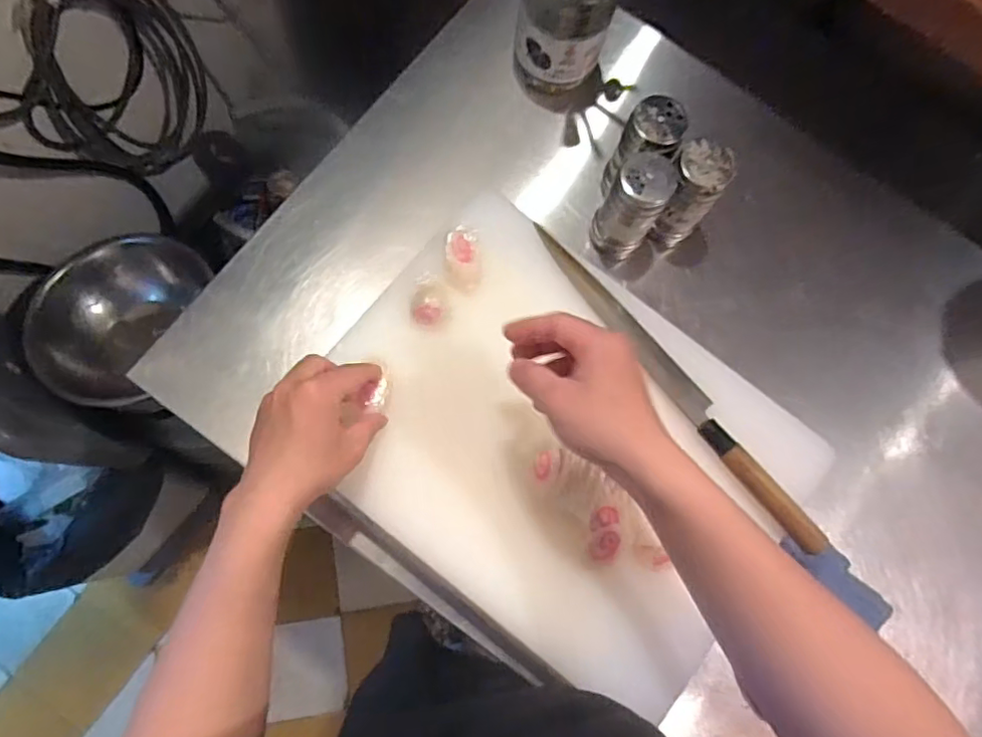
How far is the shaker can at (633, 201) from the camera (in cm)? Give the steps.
Endpoints: (663, 155), (604, 260)
Real span ≈ 11.0 cm
Apparent span = √((663 - 604)² + (260 - 155)²) = 120 px
Focal length ≈ 580 px
Distance = focal length × real span / apparent span = 580 × 11.0 / 120 = 53.2 cm
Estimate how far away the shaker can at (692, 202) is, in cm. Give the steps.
Endpoints: (706, 139), (668, 252)
Real span ≈ 11.1 cm
Apparent span = √((706 - 668)² + (252 - 139)²) = 119 px
Distance = focal length × real span / apparent span = 580 × 11.1 / 119 = 54.1 cm
